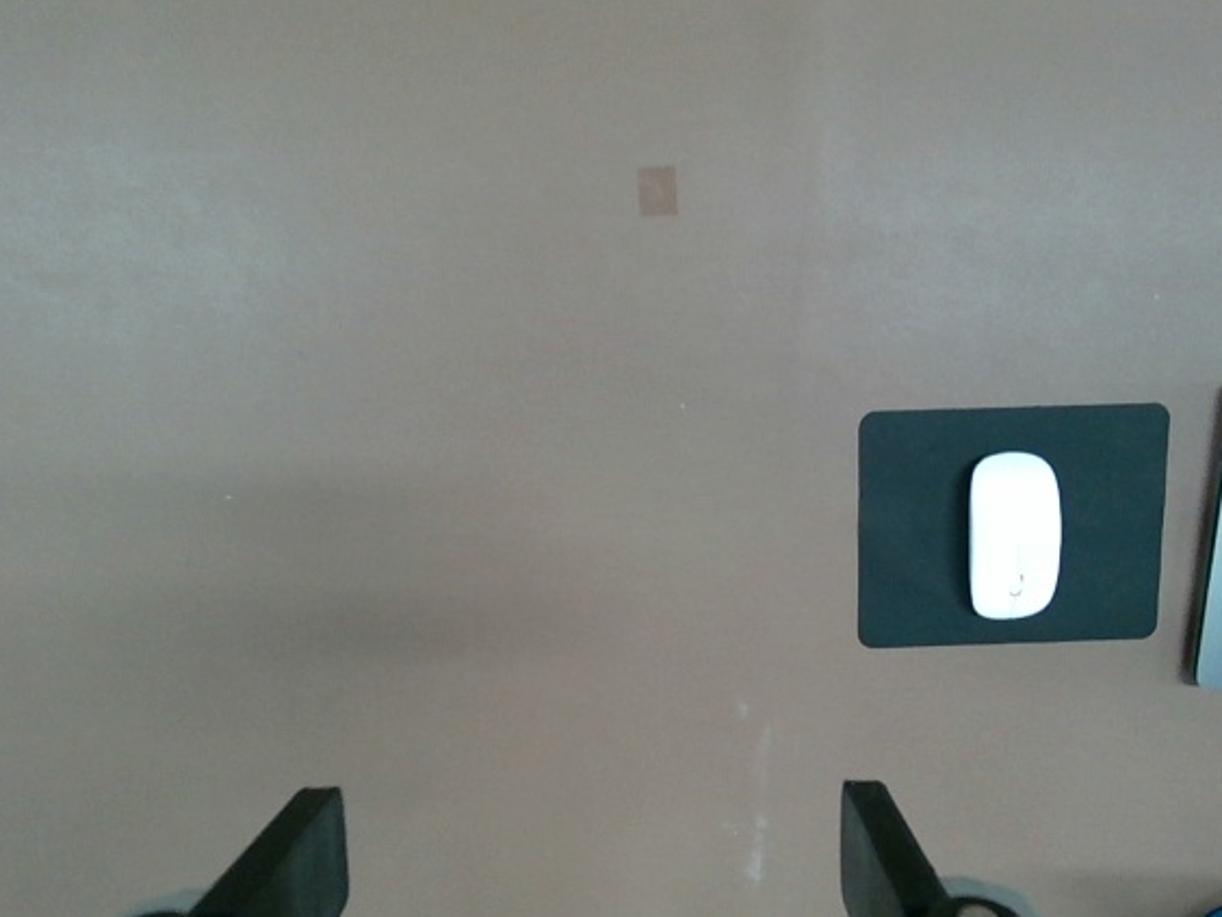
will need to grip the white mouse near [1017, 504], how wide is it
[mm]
60 millimeters.
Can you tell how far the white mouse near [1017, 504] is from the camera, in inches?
21.4 inches.
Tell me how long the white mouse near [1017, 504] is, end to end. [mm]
109 millimeters.
